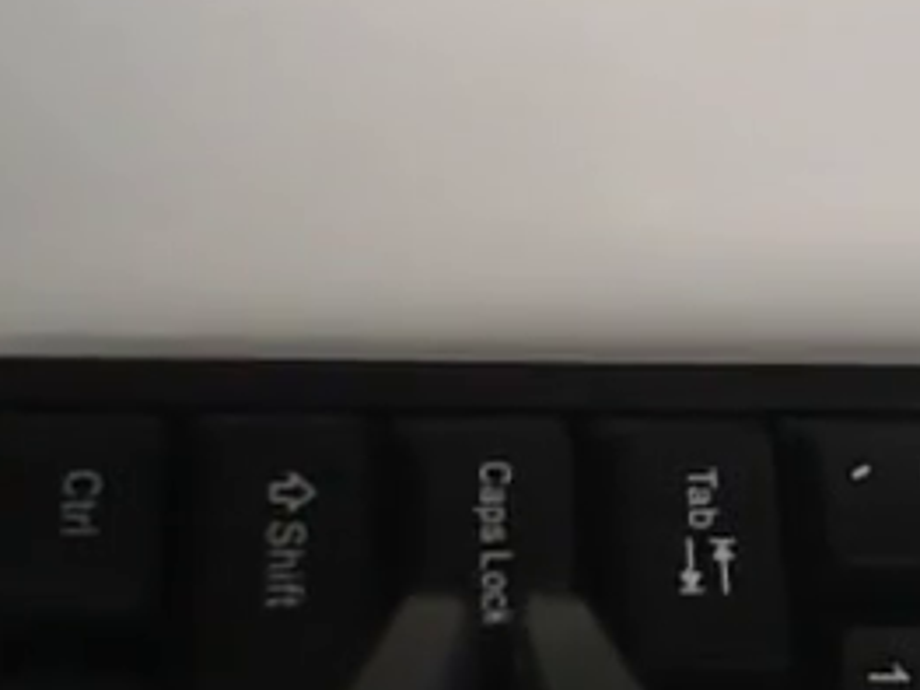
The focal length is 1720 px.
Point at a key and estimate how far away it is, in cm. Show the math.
Pixel: (64, 485)
Edge pixels: (64, 617), (69, 413)
Size in the image = √((69 - 64)² + (617 - 413)²) = 204 px
Actual size ≈ 1.9 cm
Depth = focal length · actual size / size in the image = 1720 · 1.9 / 204 = 16.0 cm
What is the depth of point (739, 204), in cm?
19.1
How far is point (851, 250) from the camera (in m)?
0.19
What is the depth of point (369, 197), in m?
0.19
